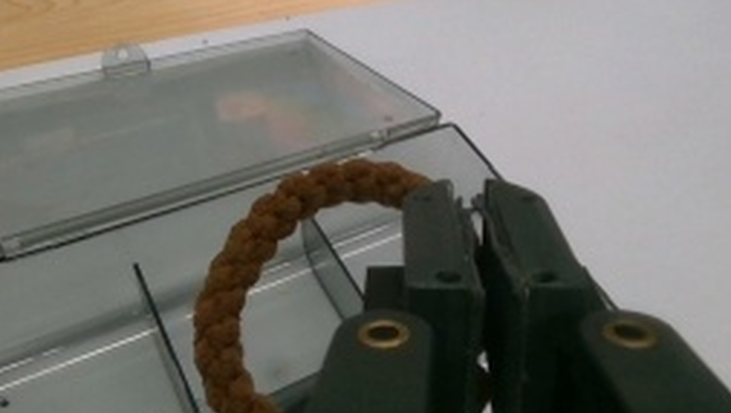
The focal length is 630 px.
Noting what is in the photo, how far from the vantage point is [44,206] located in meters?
0.233

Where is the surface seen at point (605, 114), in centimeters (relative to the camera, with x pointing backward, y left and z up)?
(-32.7, -12.8, 4.9)

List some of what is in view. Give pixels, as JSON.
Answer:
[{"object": "brown braided cord ring", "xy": [252, 267]}, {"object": "clear plastic compartment box", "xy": [10, 359]}]

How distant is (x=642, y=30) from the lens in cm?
38.9

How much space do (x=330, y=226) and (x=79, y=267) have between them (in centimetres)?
9.0

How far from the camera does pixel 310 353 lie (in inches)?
8.37

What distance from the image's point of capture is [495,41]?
35.7 centimetres

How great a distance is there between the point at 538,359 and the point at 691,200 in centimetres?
25.2

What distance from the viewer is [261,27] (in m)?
0.337

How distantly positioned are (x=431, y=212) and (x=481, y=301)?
24 millimetres

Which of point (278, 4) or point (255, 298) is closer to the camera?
point (255, 298)

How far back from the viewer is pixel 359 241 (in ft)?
0.818

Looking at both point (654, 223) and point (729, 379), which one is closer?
point (729, 379)

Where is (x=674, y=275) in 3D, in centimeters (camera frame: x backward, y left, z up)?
(-25.8, -13.1, -2.9)

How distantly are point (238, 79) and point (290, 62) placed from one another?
0.028 m

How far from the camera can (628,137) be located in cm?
31.5

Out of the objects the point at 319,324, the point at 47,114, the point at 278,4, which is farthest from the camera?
the point at 278,4

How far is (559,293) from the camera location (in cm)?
7.6
